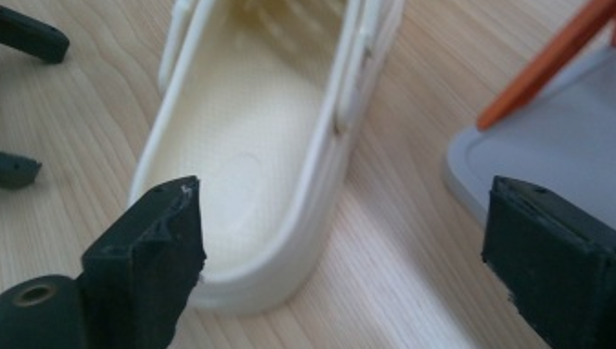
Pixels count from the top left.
What's the spatial distance between pixel (112, 179) and pixel (512, 44)?
1) 15.9 cm
2) 26.1 cm
3) 69.7 cm
4) 42.6 cm
2) 26.1 cm
Given pixel (487, 178) and pixel (512, 44), return the one closer to the camera.
1) pixel (487, 178)
2) pixel (512, 44)
1) pixel (487, 178)
From this vantage point, how far off is pixel (174, 172)?
1) 21.8 cm
2) 15.4 cm
3) 10.9 cm
4) 30.7 cm
1) 21.8 cm
In terms of depth, which comes first from the camera: pixel (415, 306) or pixel (289, 90)?
1) pixel (415, 306)
2) pixel (289, 90)
1) pixel (415, 306)
distance camera pixel (308, 21)
1) 5.4 cm
2) 11.6 cm
3) 24.9 cm
4) 2.5 cm
3) 24.9 cm
